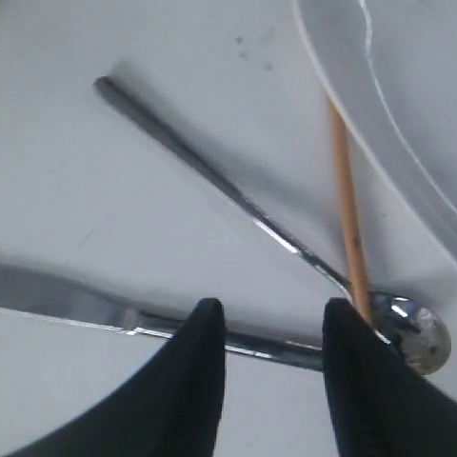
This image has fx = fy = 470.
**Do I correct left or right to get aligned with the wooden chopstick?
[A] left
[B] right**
[B] right

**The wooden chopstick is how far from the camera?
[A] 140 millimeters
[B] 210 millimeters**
[B] 210 millimeters

